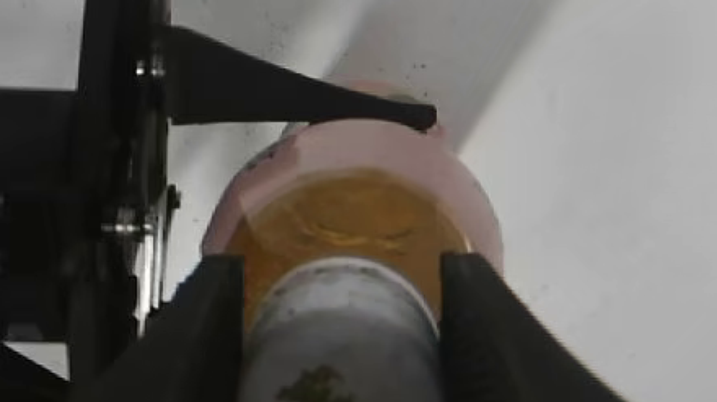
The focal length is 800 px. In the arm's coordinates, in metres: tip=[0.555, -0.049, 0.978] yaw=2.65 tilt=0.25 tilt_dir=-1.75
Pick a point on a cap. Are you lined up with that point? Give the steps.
Cap: pixel (338, 386)
Where the gripper would land: (345, 314)
Gap right in the picture ≈ 0.001 m
Gap up in the picture ≈ -0.004 m
Picture right, in the arm's axes = (cos(yaw), sin(yaw)) = (cos(2.65), sin(2.65)) = (-0.882, 0.472)
Picture up, in the arm's axes = (-sin(yaw), cos(yaw)) = (-0.472, -0.882)
Move = gap right * picture right + gap up * picture up = 0.001 * (-0.882, 0.472) + (-0.004) * (-0.472, -0.882) = (0.001, 0.004) m
Target = tip + move = (0.555, -0.049) + (0.001, 0.004) = (0.556, -0.045) m
Length of the move = sqrt(0.001^2 + 0.004^2) = 0.004 m
Lined up (within 0.02 m)? 0.004 < 0.02, so yes
